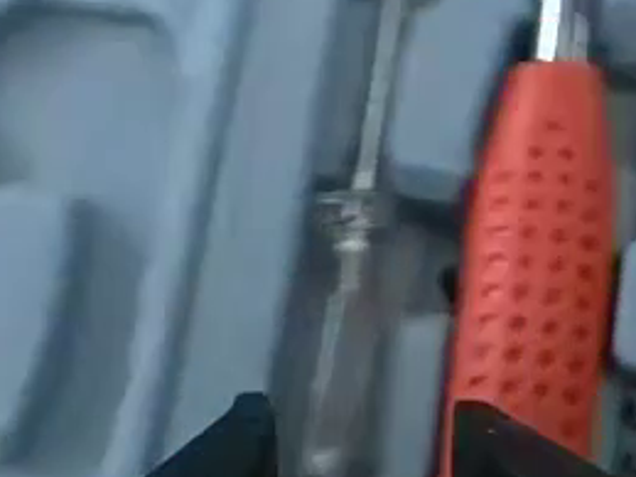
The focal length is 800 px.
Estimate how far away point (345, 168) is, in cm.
14.0
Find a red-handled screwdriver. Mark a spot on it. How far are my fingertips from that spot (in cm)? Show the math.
Where the fingertips would meet: at (362, 434), depth ≈ 11.0 cm
Red-handled screwdriver: at (526, 313), depth ≈ 12.3 cm
Forward = object depth - fingertip depth = 12.3 - 11.0 = 1.3 cm
Right of the fingertips ≈ 2.7 cm
Down from the fingertips ≈ -1.6 cm
Straight-line distance = √(forward² + right² + down²) = √(1.3² + 2.7² + (-1.6)²) = 3.4 cm
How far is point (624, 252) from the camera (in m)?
0.13
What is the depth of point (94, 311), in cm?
14.7
